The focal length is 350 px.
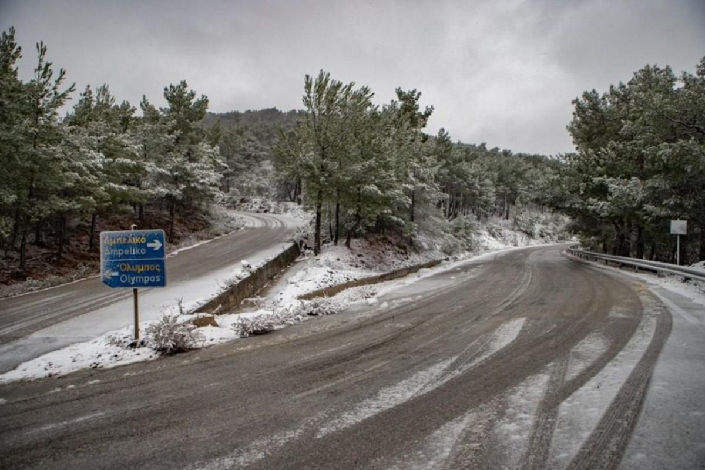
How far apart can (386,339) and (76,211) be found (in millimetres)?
20717

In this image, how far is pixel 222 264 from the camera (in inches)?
732

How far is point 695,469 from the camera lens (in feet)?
8.27

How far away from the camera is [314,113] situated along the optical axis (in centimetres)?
2038

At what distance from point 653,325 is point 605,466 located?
5381 millimetres

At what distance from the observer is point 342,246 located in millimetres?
22781

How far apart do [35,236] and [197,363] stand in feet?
71.4

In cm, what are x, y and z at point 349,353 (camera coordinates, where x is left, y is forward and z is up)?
(4, 546, -186)

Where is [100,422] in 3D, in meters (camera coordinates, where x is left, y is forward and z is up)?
(2.58, 3.58, -1.92)

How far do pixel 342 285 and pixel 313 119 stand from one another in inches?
428

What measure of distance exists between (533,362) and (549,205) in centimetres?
2132

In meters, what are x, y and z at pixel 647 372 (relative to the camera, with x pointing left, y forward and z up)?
(-3.60, 4.26, -1.68)

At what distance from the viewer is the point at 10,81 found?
14.7m

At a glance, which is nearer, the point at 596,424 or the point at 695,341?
the point at 596,424

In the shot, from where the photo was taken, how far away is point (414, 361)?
5.03 meters

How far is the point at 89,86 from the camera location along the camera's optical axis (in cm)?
2408

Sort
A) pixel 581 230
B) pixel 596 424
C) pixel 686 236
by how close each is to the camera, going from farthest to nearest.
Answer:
pixel 581 230 → pixel 686 236 → pixel 596 424

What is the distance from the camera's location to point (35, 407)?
3.98 m

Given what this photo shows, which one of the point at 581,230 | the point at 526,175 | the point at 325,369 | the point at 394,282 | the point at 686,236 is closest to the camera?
the point at 325,369

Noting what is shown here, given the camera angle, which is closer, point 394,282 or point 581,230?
point 394,282

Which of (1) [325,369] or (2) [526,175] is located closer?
(1) [325,369]

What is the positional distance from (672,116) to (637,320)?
37.4ft

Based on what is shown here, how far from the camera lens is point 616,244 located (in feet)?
84.0
